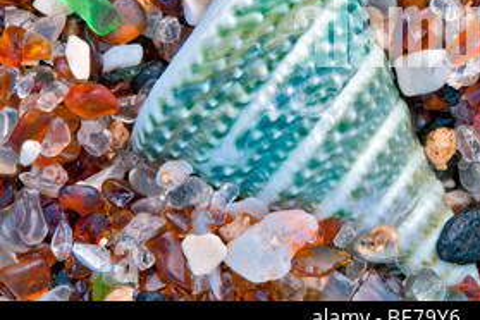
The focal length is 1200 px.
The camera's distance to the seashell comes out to 4.9 in.
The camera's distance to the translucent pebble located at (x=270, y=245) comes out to 5.0 in.
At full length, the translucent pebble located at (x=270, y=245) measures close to 0.4 in.
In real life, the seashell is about 1.5 in long.
